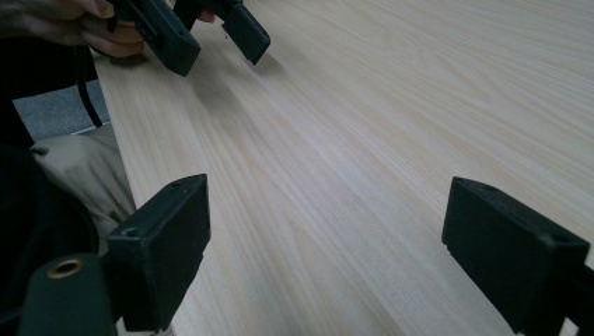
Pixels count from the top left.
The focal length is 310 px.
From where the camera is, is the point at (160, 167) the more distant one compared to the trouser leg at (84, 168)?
No
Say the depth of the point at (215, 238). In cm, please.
Approximately 15.3 centimeters
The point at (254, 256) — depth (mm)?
Approximately 146 millimeters
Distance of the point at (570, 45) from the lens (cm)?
Approximately 26.3 centimeters
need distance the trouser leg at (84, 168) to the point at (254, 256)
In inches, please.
Approximately 8.8 inches
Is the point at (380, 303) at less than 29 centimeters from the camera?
Yes
